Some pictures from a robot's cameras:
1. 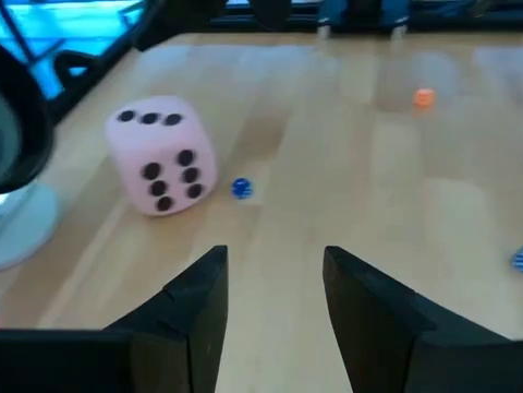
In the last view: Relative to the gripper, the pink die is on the left.
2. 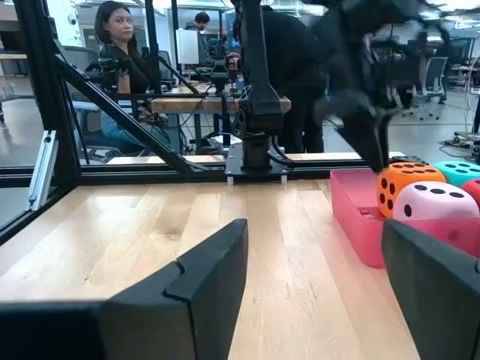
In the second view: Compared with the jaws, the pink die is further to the right in the image.
